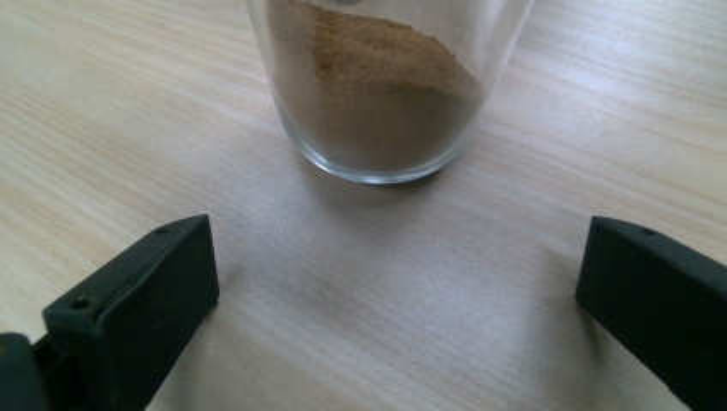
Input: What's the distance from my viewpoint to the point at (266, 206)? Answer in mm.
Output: 147 mm
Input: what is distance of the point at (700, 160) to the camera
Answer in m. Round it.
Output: 0.16 m
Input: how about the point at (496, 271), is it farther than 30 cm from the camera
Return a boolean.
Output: False
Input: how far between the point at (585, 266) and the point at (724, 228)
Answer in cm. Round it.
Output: 9 cm
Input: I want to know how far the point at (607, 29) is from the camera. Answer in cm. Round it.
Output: 20 cm
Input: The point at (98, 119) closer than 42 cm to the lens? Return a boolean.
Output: True
